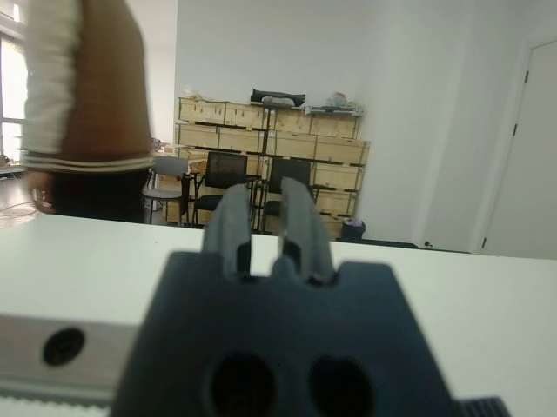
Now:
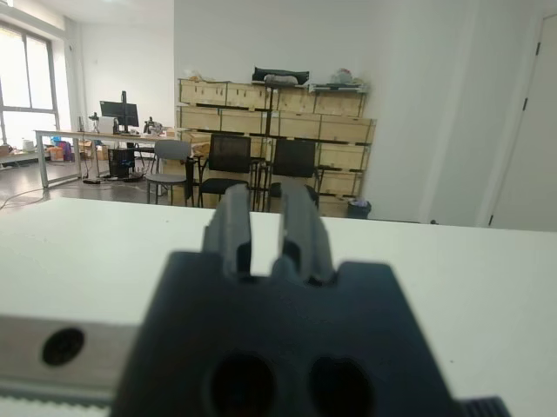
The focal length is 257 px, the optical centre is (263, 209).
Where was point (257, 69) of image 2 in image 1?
[255, 91]
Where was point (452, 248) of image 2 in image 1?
[443, 274]
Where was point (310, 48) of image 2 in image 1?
[306, 72]
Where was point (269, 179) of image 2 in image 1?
[264, 197]
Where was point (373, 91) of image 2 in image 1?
[367, 114]
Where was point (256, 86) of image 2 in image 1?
[254, 107]
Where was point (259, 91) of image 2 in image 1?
[257, 112]
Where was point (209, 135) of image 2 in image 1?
[206, 152]
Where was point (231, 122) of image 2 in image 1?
[228, 140]
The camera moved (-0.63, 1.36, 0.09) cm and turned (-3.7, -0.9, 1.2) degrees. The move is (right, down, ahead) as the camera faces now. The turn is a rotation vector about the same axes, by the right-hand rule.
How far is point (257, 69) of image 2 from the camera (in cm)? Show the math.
Same point in image 1: (255, 91)
Lens distortion: small
Without the rotation = (255, 91) rotated by (3.7, 0.9, -1.2) degrees = (256, 70)
Parallax in x = 256 - 257 = -1 px, too small to triangulate
Depth ≈ 261.1 cm
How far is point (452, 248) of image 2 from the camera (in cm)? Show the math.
Same point in image 1: (443, 274)
Lens distortion: small
Without the rotation = (443, 274) rotated by (3.7, 0.9, -1.2) degrees = (448, 253)
Parallax in y = 253 - 248 = 5 px, too small to triangulate
Depth ≈ 51.8 cm
